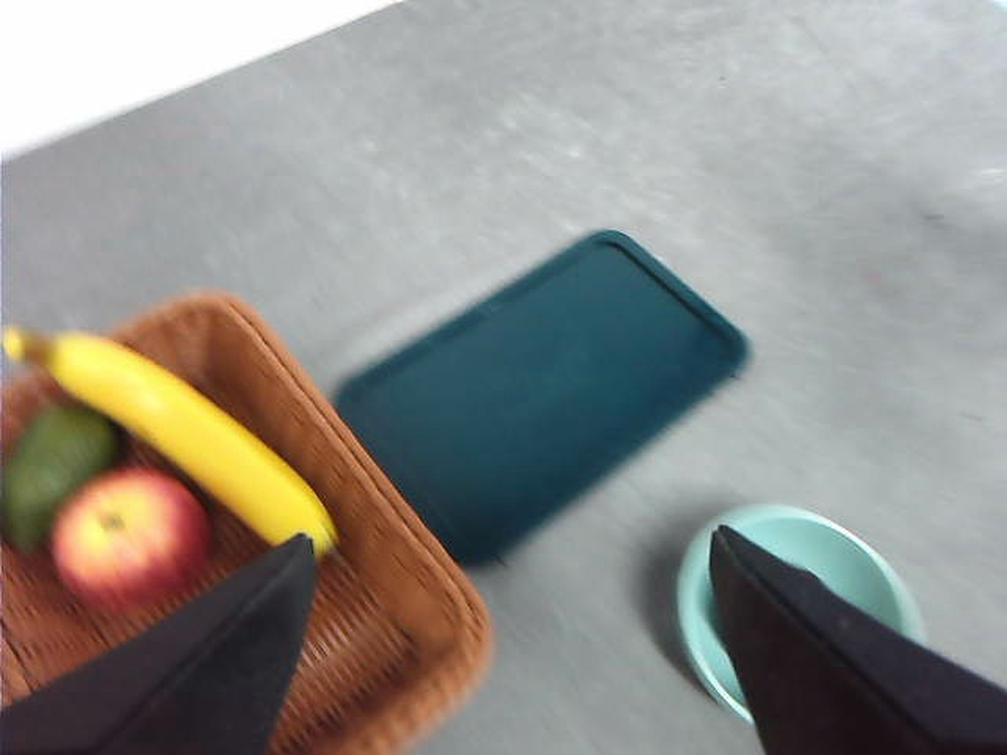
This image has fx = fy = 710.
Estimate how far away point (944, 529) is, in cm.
45.9
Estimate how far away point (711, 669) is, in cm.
39.5
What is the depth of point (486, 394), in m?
0.49
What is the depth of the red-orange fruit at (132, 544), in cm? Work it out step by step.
Actual size ≈ 6.6 cm
Endpoints: (106, 475), (152, 597)
Size in the image = √((152 - 106)² + (597 - 475)²) = 130 px
Distance = focal length · actual size / size in the image = 710 · 6.6 / 130 = 36.0 cm
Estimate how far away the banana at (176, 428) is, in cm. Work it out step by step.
Actual size ≈ 4.1 cm
Endpoints: (159, 453), (200, 395)
Size in the image = √((200 - 159)² + (453 - 395)²) = 71 px
Distance = focal length · actual size / size in the image = 710 · 4.1 / 71 = 41.0 cm
